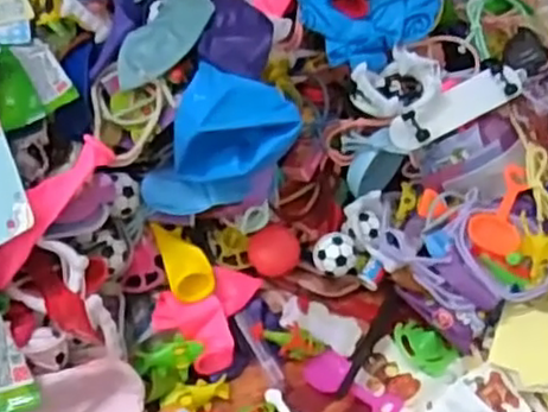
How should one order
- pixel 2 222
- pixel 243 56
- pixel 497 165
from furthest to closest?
pixel 497 165, pixel 243 56, pixel 2 222

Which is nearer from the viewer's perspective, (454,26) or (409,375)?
(409,375)

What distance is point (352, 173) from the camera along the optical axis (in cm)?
42.1

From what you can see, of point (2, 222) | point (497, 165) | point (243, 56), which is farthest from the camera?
point (497, 165)

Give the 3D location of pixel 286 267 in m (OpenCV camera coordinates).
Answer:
(0.006, 0.031, 0.409)

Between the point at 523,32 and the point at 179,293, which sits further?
the point at 523,32

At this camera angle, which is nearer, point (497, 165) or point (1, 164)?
point (1, 164)

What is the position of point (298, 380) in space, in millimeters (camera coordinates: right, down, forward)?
(12, 84, 391)

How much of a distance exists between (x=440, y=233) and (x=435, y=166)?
1.46 inches

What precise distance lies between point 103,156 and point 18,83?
6.2 centimetres

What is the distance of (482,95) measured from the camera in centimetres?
40.9

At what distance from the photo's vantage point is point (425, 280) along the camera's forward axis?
0.395 metres

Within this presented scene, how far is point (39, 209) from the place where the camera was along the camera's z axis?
1.170 feet

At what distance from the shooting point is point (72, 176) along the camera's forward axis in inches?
14.25

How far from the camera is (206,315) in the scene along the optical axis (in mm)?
387

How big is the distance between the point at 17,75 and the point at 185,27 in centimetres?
8.3

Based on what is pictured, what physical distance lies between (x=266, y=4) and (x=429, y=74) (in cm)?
9.3

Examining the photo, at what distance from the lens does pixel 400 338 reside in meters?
0.398

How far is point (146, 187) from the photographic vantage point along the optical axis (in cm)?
39.1

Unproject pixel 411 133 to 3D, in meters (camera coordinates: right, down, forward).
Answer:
(0.069, -0.036, 0.402)

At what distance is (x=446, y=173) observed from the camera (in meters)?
0.420

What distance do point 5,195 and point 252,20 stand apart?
0.143 m

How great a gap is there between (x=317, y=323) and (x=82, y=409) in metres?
0.121
